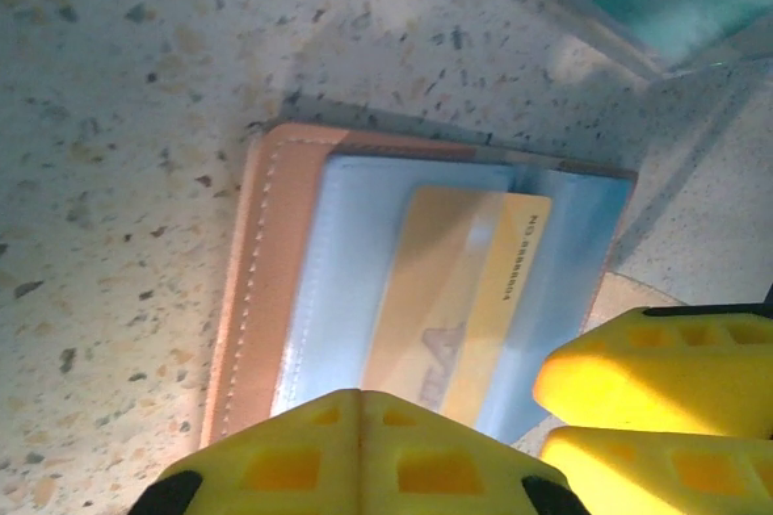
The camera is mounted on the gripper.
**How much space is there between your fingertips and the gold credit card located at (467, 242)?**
2.2 inches

